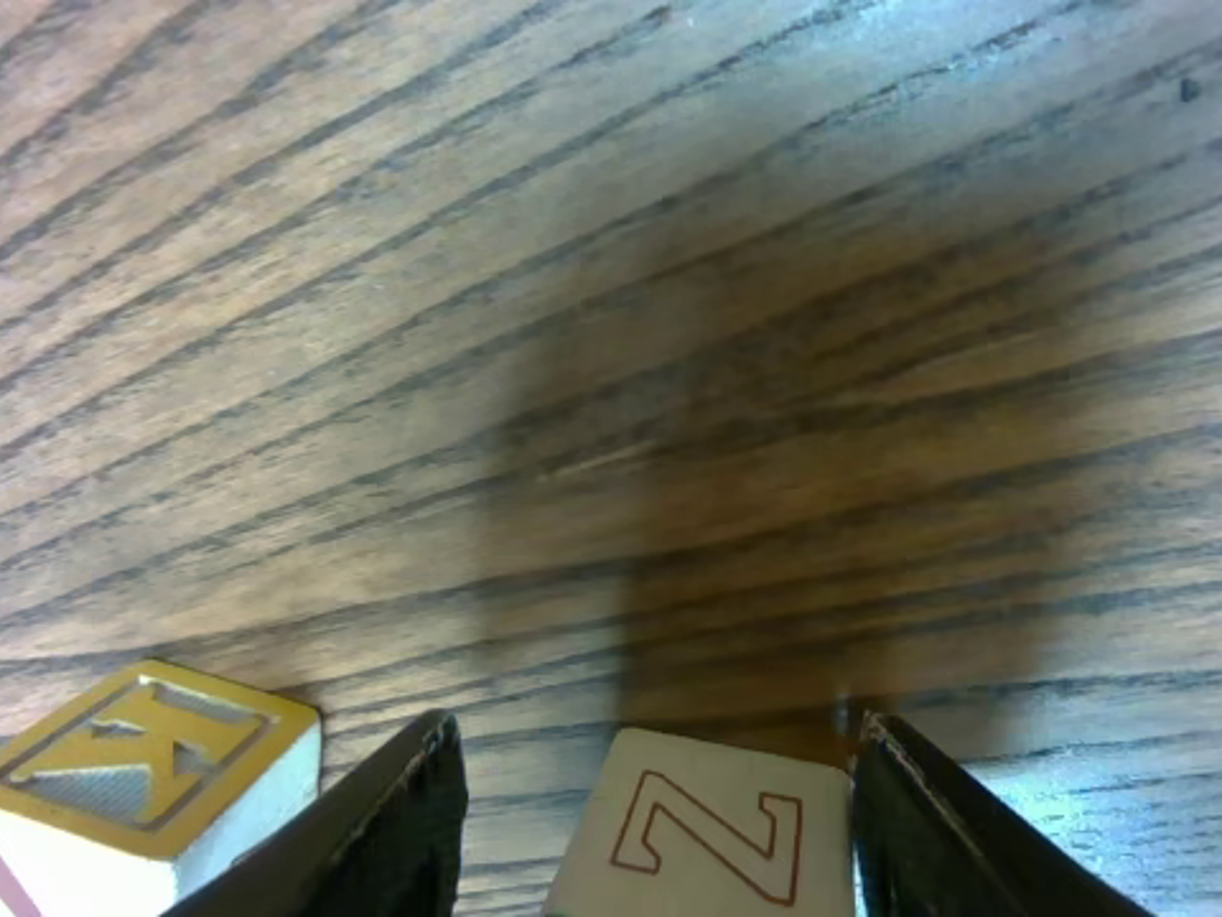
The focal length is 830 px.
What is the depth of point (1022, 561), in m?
0.089
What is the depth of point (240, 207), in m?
0.097
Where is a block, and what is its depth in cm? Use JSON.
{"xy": [709, 839], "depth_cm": 8.7}
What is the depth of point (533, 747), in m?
0.109
